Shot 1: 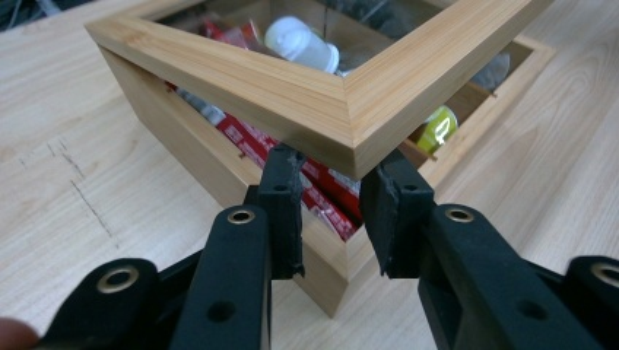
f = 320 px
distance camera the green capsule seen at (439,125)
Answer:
approximately 20.1 centimeters
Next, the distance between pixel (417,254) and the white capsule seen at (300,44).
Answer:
approximately 17.6 centimeters
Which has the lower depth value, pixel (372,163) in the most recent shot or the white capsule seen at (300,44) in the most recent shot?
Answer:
pixel (372,163) in the most recent shot
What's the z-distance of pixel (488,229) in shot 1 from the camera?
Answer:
approximately 7.0 centimeters
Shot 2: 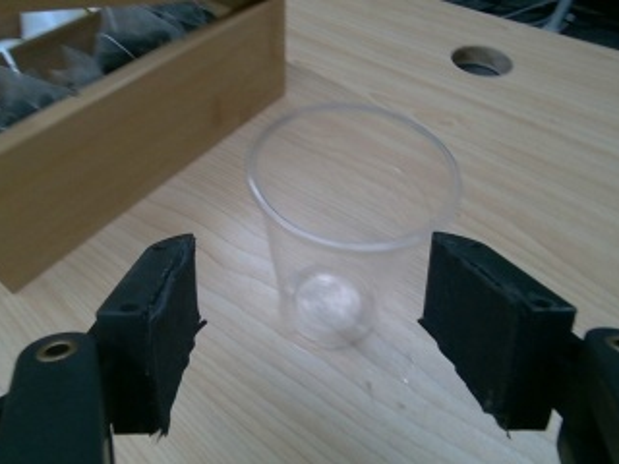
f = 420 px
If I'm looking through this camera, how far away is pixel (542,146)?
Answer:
approximately 29.9 centimeters
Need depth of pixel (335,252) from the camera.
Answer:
approximately 13.0 centimeters
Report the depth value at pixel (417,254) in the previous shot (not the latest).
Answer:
approximately 8.5 centimeters
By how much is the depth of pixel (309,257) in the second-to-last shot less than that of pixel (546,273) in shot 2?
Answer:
9.0 centimeters
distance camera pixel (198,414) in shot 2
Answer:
approximately 17.8 centimeters
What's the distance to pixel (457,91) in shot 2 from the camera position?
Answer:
approximately 33.7 centimeters
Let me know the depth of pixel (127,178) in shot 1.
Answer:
approximately 23.9 centimeters
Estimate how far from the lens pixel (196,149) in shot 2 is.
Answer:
approximately 27.1 centimeters
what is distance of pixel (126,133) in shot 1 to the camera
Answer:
approximately 26.5 centimeters
